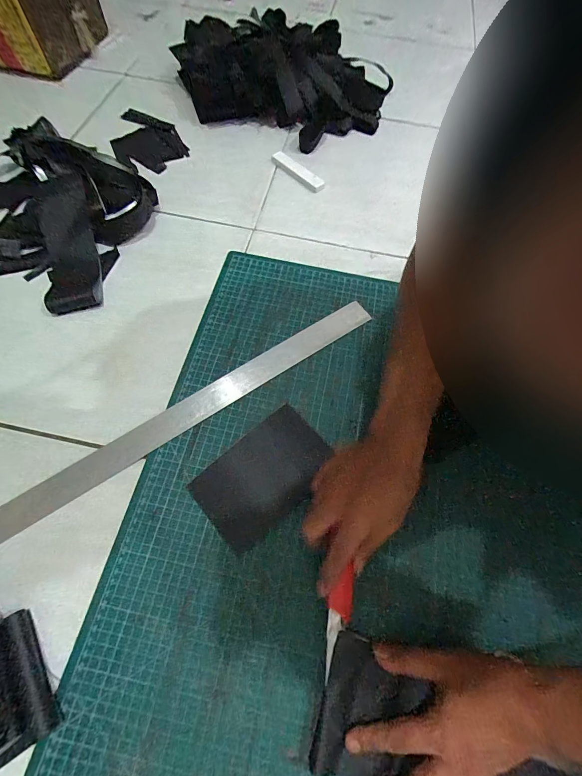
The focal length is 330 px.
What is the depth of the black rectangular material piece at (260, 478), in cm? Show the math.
Opposite edges: (212, 525), (315, 431)
Physical size ≈ 16.6 cm
Size in pixels = √((315 - 212)² + (525 - 431)²) = 139 px
Depth = focal length · physical size / size in pixels = 330 · 16.6 / 139 = 39.4 cm
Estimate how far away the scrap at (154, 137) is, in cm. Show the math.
Opposite edges: (110, 140), (188, 156)
Physical size ≈ 15.0 cm
Size in pixels = √((188 - 110)² + (156 - 140)²) = 80 px
Depth = focal length · physical size / size in pixels = 330 · 15.0 / 80 = 61.9 cm
